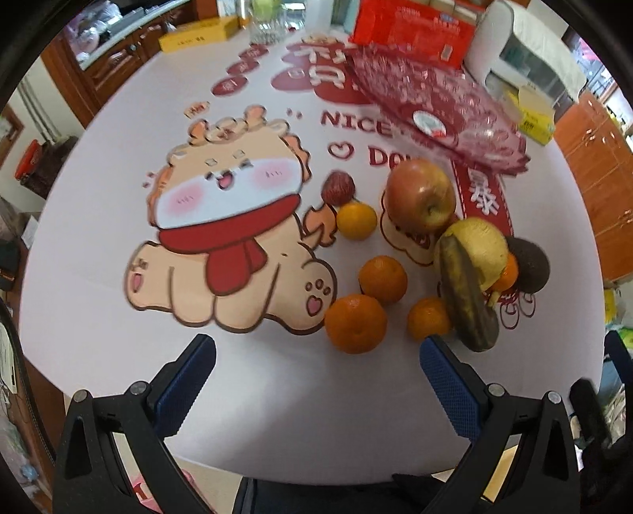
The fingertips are 7 cm off the table.
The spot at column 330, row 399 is 0 cm above the table.
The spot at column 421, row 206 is 5 cm above the table.
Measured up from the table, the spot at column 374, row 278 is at 3 cm.
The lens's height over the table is 20 cm.
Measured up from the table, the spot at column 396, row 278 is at 3 cm.
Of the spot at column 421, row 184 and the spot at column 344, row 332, the spot at column 421, row 184 is higher.
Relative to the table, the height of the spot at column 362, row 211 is 3 cm.
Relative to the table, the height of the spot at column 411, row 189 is 5 cm.
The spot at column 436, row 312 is 3 cm above the table.
